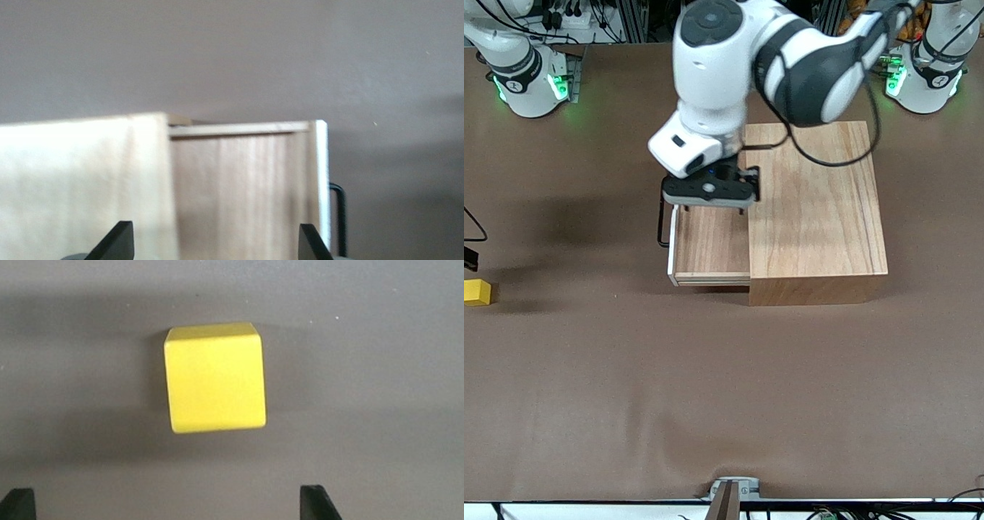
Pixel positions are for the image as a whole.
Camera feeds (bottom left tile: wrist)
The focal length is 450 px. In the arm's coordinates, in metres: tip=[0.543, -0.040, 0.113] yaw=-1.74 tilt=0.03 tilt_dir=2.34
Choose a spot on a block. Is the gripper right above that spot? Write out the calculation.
Block: at (215, 376)
Where the gripper would land: (178, 430)
Gap right in the picture ≈ 0.018 m
Gap up in the picture ≈ 0.029 m
Picture right, in the arm's axes = (cos(yaw), sin(yaw)) = (cos(-1.74), sin(-1.74)) = (-0.168, -0.986)
Picture up, in the arm's axes = (-sin(yaw), cos(yaw)) = (0.986, -0.168)
Move = gap right × picture right + gap up × picture up = 0.018 × (-0.168, -0.986) + 0.029 × (0.986, -0.168) = (0.026, -0.023) m
New position = tip + move = (0.543, -0.040) + (0.026, -0.023) = (0.569, -0.063) m
Distance to move = √(0.026² + (-0.023)²) = 0.035 m
Lined up (within 0.02 m)? 0.035 ≥ 0.02, so no
